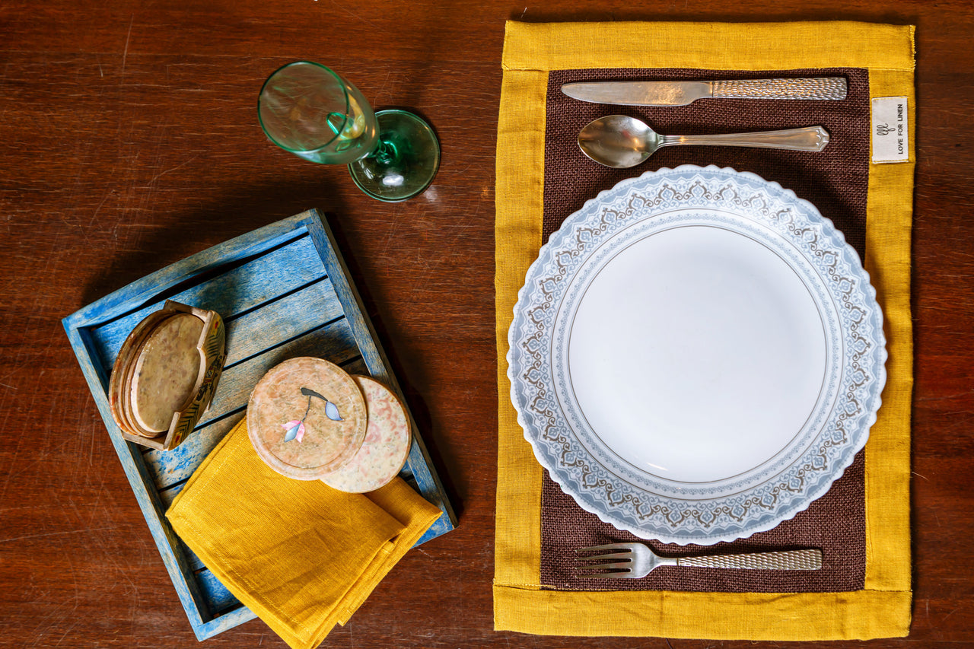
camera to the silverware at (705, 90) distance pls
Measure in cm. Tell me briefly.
In camera coordinates, the silverware at (705, 90) has a depth of 50.5 centimeters.
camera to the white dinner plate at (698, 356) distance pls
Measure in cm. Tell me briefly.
In camera coordinates, the white dinner plate at (698, 356) has a depth of 49.7 centimeters.
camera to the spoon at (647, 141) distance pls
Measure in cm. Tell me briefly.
In camera coordinates, the spoon at (647, 141) has a depth of 50.3 centimeters.
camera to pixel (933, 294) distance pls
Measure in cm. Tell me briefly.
In camera coordinates, pixel (933, 294) has a depth of 51.8 centimeters.
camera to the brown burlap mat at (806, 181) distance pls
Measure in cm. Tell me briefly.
In camera coordinates, the brown burlap mat at (806, 181) has a depth of 50.4 centimeters.
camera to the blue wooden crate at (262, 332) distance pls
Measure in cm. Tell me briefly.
In camera coordinates, the blue wooden crate at (262, 332) has a depth of 51.6 centimeters.
